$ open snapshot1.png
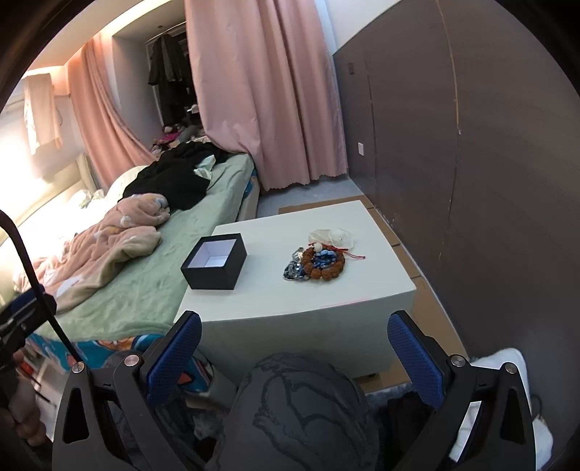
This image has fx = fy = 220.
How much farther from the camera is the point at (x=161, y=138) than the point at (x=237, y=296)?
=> 173.5 cm
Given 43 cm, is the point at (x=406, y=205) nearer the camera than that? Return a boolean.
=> false
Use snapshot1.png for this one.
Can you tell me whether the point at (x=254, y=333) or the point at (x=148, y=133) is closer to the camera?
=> the point at (x=254, y=333)
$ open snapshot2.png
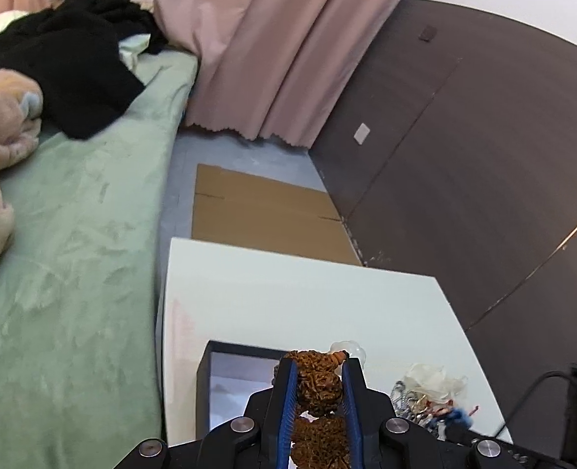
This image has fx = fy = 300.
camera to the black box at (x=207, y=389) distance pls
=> 17.0 cm
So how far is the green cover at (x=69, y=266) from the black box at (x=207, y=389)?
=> 19.9 cm
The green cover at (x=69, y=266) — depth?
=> 24.6 cm
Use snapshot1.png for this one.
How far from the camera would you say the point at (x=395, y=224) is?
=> 116.3 cm
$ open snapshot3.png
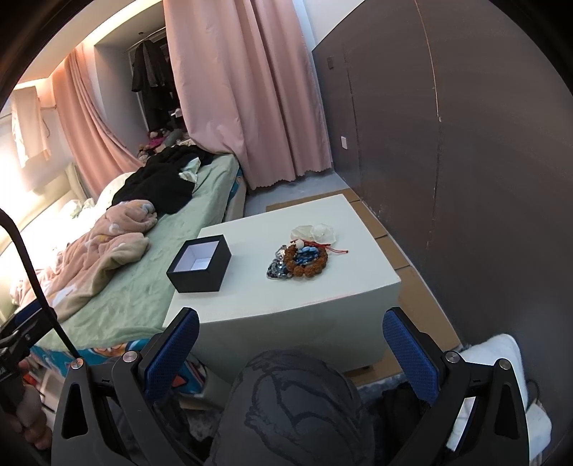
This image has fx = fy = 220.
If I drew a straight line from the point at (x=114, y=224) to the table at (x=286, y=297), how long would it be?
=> 68.7 cm
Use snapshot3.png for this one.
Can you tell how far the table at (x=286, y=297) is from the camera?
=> 36.3 cm
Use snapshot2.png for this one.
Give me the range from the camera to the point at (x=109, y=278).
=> 26.0 cm
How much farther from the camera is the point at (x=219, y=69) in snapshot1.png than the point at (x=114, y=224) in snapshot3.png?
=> 62.4 cm
